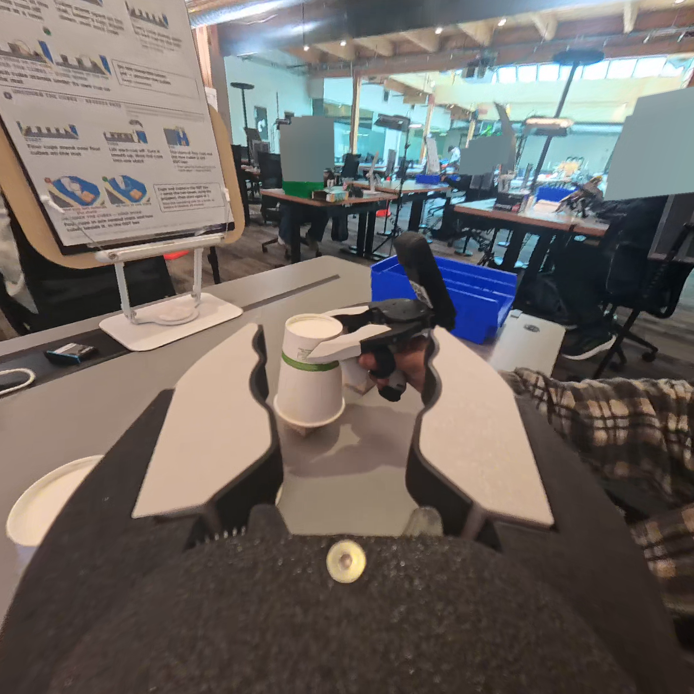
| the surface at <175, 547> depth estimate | 5.4 centimetres. |
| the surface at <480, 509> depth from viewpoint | 6.0 centimetres. |
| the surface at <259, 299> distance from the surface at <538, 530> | 74.3 centimetres. |
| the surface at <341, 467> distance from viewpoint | 36.1 centimetres. |
